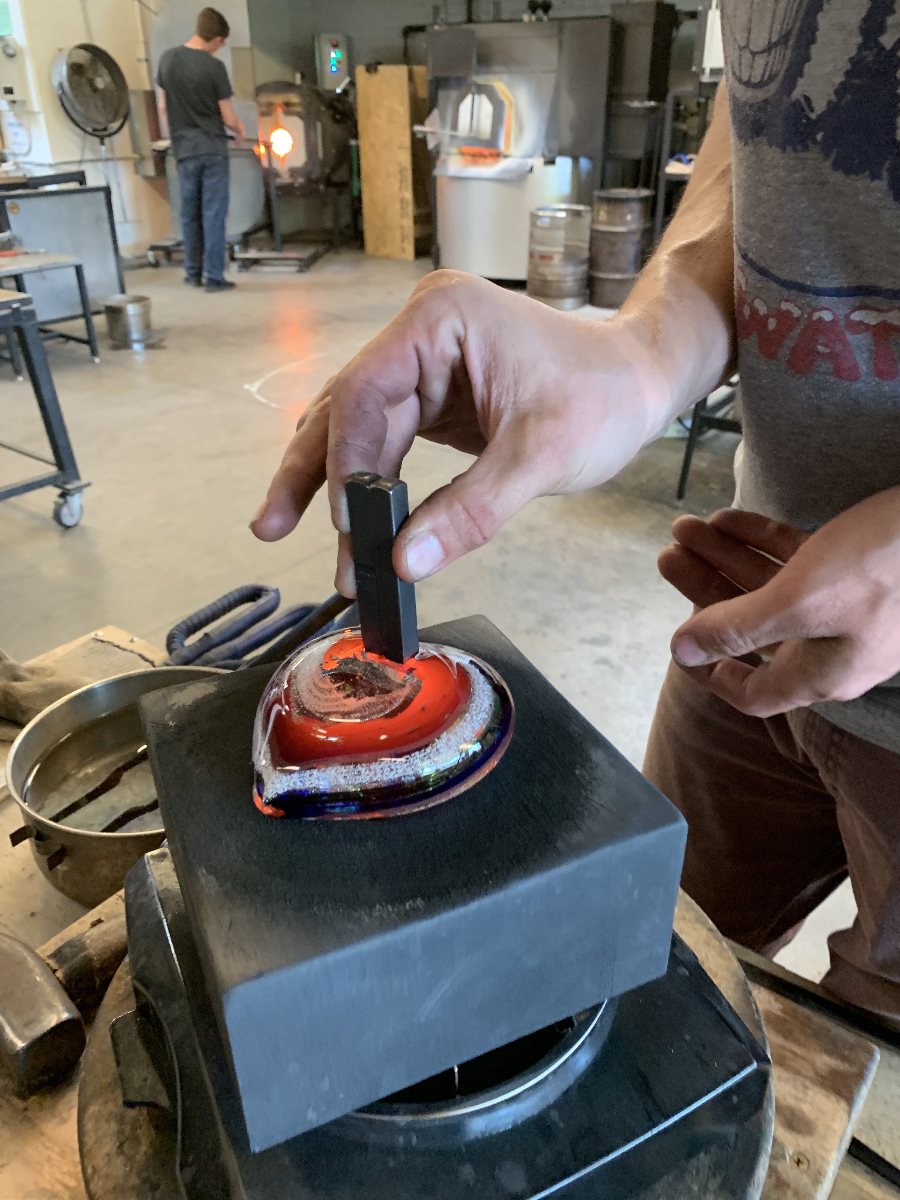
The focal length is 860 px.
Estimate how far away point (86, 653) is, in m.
1.403
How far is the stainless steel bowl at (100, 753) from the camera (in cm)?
109.1
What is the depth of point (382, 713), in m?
0.516
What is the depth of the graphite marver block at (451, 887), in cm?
44.2
